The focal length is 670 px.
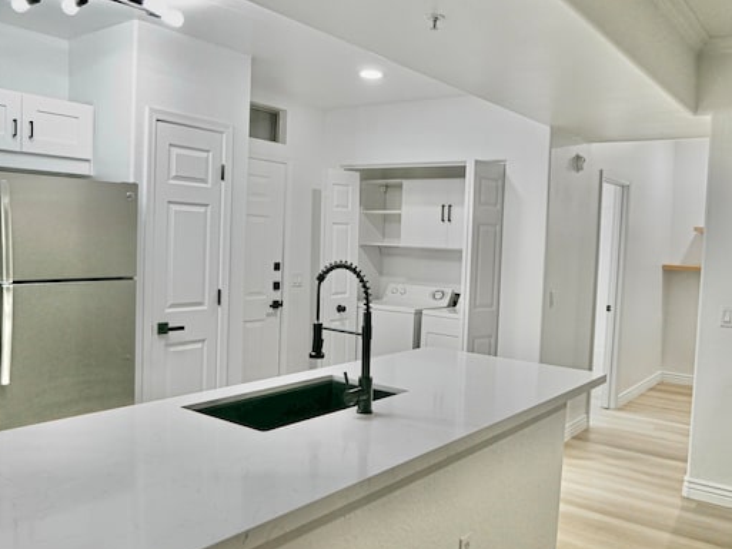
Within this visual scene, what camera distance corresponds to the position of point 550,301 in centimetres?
472

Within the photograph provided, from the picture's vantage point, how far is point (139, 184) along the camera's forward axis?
144 inches

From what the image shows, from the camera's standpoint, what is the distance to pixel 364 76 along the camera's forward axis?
455 cm

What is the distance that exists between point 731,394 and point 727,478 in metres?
0.48

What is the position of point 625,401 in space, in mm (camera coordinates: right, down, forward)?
(2355, 1151, 6007)

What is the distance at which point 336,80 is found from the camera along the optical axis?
472 cm

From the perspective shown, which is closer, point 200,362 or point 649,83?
point 649,83

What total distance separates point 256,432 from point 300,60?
3035mm

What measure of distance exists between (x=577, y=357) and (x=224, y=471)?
4175mm

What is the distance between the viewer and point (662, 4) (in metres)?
3.04

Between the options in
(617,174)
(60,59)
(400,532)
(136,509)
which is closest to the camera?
(136,509)

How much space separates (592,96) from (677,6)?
1.80 feet

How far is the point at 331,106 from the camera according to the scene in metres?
5.63

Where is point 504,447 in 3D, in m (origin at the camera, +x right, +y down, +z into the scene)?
(0.49, 0.61, 2.35)

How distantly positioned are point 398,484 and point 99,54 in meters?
3.12

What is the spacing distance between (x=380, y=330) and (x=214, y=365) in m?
1.67

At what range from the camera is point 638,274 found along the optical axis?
6.14m

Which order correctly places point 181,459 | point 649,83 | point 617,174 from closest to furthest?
point 181,459, point 649,83, point 617,174

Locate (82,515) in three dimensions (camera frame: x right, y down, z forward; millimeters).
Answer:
(-531, 451, 1260)

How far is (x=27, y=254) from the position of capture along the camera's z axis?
310 centimetres

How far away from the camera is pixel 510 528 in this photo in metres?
2.45
